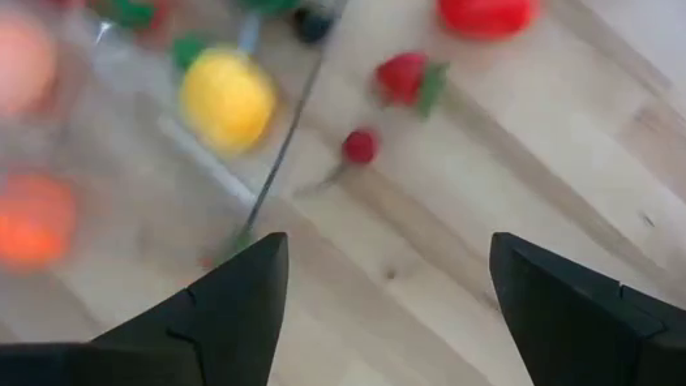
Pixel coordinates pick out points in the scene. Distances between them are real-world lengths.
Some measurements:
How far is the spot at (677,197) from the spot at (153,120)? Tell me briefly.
About 35.2 centimeters.
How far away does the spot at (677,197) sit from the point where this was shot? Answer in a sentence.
That's 27.3 centimeters.
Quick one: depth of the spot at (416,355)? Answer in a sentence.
It's about 27.8 centimeters away.
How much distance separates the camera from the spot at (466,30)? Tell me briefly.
Approximately 25.0 centimeters.
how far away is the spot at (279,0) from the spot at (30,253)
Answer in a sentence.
It comes to 20.3 centimeters.
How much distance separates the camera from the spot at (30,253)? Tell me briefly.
Around 25.0 centimeters.
